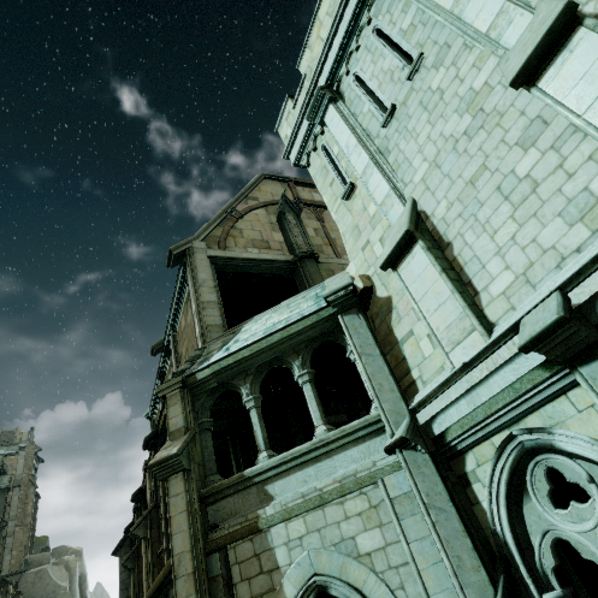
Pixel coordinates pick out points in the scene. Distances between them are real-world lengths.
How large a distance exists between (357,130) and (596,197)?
596 centimetres

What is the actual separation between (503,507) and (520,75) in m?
5.95

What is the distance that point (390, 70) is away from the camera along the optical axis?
8.38 meters

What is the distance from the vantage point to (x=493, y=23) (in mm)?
5838

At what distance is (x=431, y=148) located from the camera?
714 cm

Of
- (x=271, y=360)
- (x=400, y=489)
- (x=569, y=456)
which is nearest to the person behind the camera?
(x=569, y=456)

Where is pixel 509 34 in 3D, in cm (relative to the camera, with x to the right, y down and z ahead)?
(315, -396, 560)

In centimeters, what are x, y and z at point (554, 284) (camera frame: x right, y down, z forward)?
(312, -19, 463)

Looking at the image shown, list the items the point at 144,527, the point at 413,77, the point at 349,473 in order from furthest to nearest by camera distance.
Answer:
the point at 144,527 → the point at 413,77 → the point at 349,473

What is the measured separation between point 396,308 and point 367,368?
4.51 feet

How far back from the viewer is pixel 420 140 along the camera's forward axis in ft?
24.4

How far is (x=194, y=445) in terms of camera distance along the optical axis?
28.3ft

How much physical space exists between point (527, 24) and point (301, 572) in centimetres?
923

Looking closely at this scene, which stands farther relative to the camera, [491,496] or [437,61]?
[437,61]

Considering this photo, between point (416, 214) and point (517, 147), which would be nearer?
point (517, 147)

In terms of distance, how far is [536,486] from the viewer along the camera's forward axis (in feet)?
17.8

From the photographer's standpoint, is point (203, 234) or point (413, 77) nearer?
point (413, 77)

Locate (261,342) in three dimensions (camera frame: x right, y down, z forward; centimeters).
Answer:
(-86, 100, 908)

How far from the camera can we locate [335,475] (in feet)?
24.0

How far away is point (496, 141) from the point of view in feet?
19.1

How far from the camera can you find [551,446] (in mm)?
5026

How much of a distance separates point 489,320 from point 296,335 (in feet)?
14.2

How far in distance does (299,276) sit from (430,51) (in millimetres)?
8927
